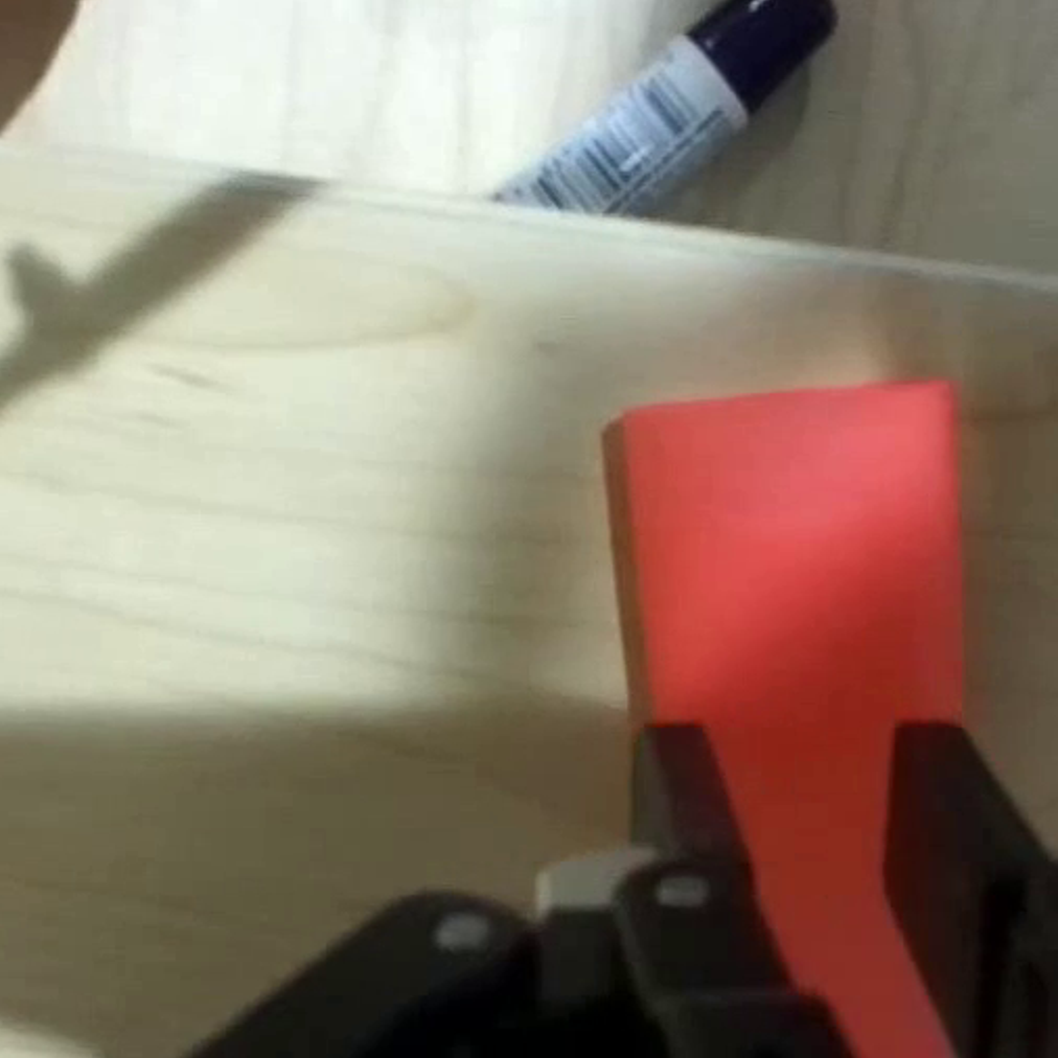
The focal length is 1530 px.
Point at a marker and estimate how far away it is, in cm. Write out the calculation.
Position in the image: (678, 113)
Opposite edges: (643, 71), (717, 156)
Apparent size = sqrt((717 - 643)^2 + (156 - 71)^2) = 113 px
Physical size: about 1.9 cm
Depth = focal length * physical size / apparent size = 1530 * 1.9 / 113 = 25.7 cm
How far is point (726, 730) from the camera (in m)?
0.197
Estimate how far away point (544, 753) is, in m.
0.224
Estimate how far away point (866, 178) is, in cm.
27.3
